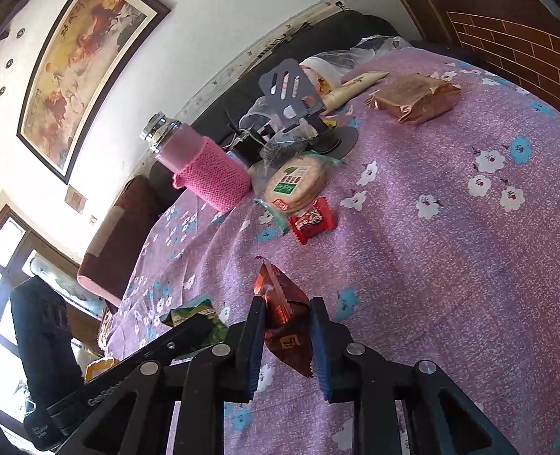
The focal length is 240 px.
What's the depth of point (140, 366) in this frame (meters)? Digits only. 0.062
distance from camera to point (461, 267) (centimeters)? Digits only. 10.5
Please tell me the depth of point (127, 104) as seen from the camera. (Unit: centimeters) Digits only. 135.5
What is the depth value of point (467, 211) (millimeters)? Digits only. 122
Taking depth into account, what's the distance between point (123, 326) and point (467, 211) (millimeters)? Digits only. 580
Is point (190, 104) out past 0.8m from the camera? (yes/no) yes
